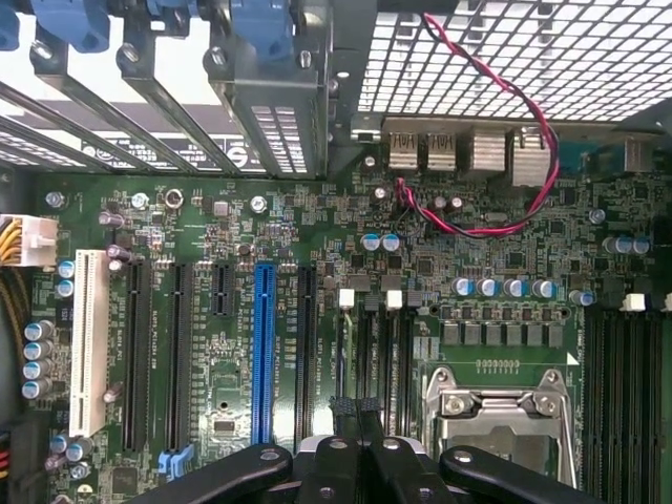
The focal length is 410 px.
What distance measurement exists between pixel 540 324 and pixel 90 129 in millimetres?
210

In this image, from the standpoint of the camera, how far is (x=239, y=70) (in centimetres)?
9.7

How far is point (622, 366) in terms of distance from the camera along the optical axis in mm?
206

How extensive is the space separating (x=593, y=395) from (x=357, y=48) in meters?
0.200

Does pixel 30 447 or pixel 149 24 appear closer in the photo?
pixel 149 24

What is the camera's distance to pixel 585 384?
0.206 meters

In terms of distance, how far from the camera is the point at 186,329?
20.2cm

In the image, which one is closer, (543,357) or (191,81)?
(191,81)

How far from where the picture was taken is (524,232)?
0.685 feet

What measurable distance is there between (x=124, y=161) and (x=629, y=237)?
0.796 feet

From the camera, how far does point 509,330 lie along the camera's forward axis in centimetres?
20.2

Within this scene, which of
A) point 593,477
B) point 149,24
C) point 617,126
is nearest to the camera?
point 149,24

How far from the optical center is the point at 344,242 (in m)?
0.207

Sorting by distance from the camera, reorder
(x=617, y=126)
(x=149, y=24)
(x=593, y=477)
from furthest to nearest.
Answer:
(x=593, y=477) > (x=617, y=126) > (x=149, y=24)

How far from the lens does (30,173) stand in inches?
7.93

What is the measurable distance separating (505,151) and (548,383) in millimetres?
117

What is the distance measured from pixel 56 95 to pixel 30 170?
11.4 centimetres

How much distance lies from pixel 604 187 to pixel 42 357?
29.2 centimetres

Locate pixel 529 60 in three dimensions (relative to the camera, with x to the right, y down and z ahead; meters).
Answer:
(0.058, -0.059, 0.123)

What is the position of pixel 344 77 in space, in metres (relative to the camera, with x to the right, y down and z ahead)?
(0.003, -0.059, 0.136)

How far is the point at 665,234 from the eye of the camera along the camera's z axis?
0.692 ft

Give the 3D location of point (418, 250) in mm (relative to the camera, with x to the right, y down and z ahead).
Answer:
(42, -3, 207)
